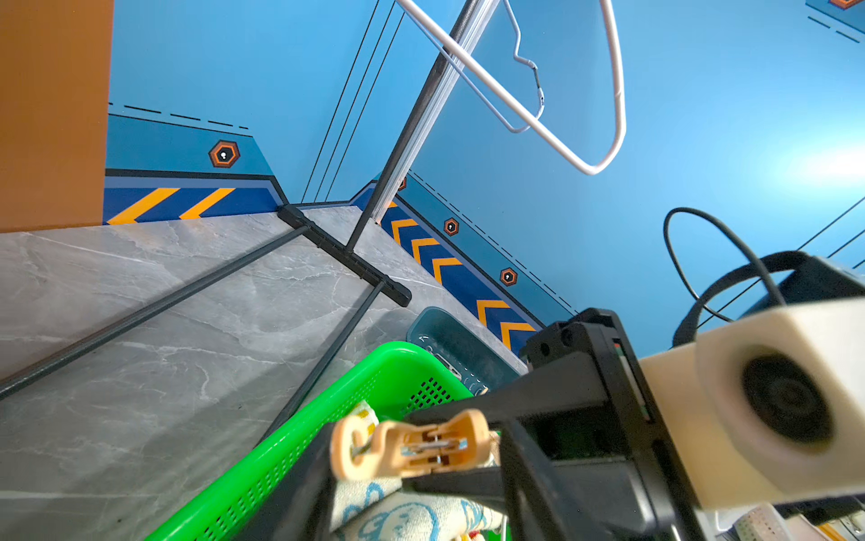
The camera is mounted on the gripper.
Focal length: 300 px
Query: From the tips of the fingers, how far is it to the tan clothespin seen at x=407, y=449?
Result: Around 0.6 centimetres.
